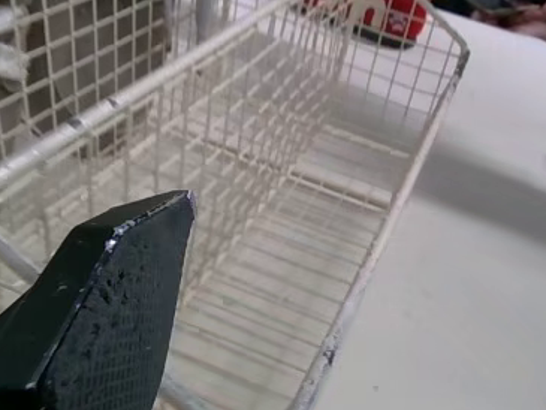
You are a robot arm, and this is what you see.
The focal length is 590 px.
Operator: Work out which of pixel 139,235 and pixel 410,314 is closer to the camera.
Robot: pixel 139,235
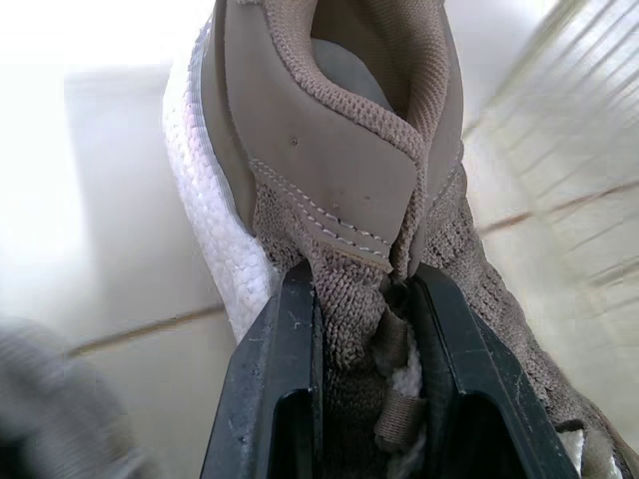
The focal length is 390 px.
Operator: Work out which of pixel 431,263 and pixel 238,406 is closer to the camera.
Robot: pixel 238,406
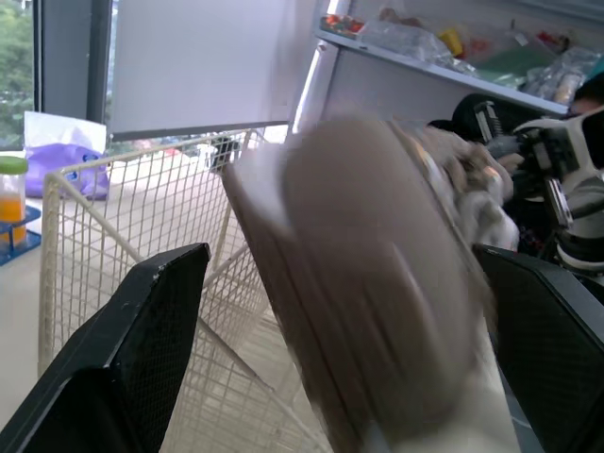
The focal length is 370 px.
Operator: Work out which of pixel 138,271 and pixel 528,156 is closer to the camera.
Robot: pixel 138,271
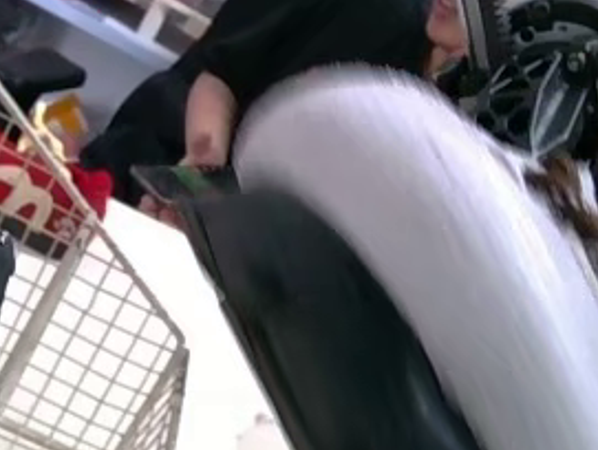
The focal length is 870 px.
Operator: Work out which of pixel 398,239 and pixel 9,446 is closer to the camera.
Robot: pixel 398,239
